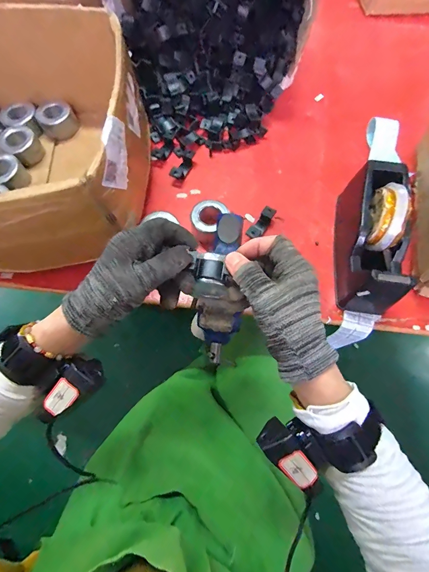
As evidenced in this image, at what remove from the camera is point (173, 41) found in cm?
53.3

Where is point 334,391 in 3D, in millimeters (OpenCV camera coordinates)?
(99, 87, 244)

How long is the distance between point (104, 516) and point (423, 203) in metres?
0.645

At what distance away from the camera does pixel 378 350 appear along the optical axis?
4.668ft

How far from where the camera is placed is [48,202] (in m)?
0.331

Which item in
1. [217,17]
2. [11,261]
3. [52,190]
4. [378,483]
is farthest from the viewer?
[217,17]

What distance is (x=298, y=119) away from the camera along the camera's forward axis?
0.582m

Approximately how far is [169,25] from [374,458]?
700 mm

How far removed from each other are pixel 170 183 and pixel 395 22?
66.4 centimetres

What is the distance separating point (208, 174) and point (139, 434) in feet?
1.527

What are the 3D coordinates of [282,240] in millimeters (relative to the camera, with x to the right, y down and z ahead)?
(65, -43, 281)

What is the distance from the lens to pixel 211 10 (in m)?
0.509

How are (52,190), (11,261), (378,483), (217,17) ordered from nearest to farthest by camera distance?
(378,483) < (52,190) < (11,261) < (217,17)

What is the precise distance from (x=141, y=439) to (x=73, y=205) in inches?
14.73

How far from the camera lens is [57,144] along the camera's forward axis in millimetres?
560

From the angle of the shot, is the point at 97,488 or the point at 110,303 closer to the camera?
the point at 110,303

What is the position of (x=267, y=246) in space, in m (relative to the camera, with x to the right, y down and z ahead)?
(0.051, -0.038, 0.286)

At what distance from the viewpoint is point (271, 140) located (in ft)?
1.850

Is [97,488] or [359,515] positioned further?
[97,488]

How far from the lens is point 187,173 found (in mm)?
532

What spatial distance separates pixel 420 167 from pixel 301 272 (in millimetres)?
392

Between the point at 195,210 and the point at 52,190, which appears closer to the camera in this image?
the point at 52,190

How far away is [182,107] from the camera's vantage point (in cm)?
54.7
